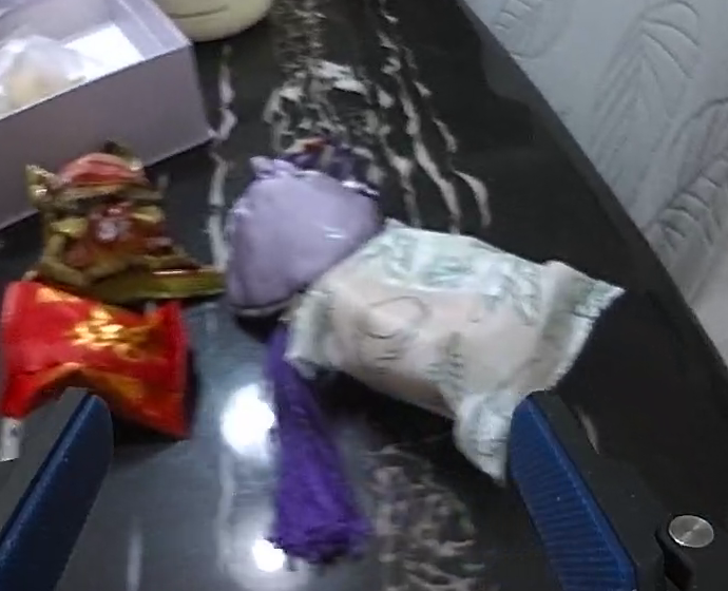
Q1. Which lies at a shorter distance from the camera: the spot at (705, 204) or the spot at (695, 577)?
A. the spot at (695, 577) B. the spot at (705, 204)
A1. A. the spot at (695, 577)

Q2. What distance is the spot at (270, 403) from the camera at?
A. 147 cm B. 79 cm C. 23 cm D. 42 cm
A2. C. 23 cm

Q3. Quick check: how far is the spot at (705, 204) from the spot at (270, 403)?
A. 45 cm B. 25 cm
A3. B. 25 cm

Q4. Camera distance of the spot at (50, 572)?
A. 8 cm B. 2 cm C. 4 cm D. 16 cm
A4. A. 8 cm

